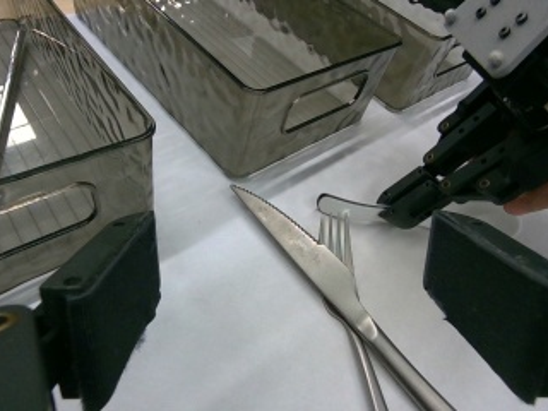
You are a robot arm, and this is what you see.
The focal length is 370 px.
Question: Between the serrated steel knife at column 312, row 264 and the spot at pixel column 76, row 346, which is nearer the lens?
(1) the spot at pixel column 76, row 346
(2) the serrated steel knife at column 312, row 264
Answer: 1

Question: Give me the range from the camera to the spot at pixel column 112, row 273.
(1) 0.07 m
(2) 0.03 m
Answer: 1

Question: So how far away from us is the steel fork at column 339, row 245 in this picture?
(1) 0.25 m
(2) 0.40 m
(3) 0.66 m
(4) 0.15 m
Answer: 1

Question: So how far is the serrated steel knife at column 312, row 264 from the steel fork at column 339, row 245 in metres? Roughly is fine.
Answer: 0.03 m

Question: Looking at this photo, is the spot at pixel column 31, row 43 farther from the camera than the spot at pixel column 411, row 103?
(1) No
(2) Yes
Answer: 1

